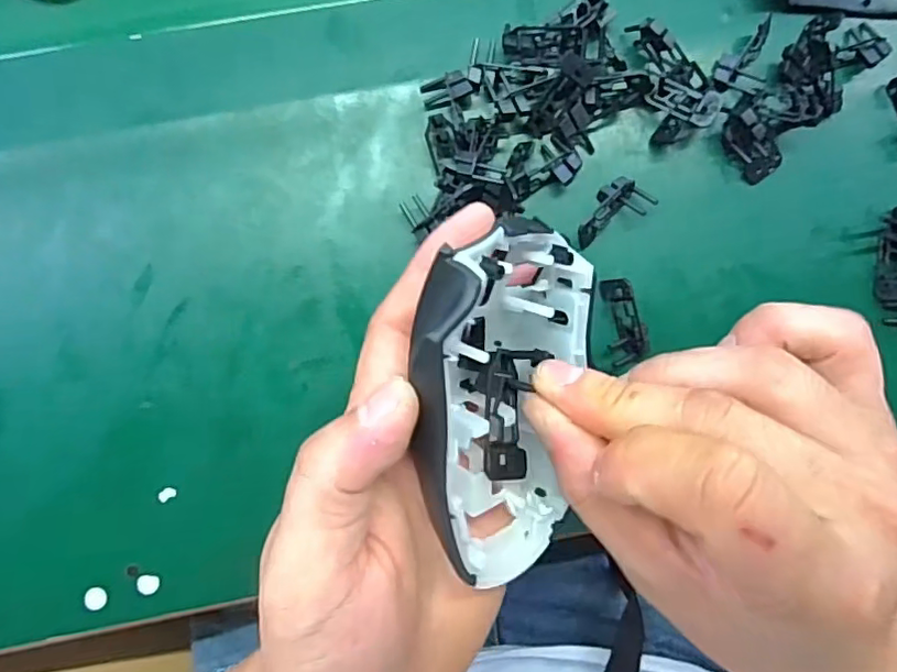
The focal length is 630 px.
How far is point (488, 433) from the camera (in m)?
0.18
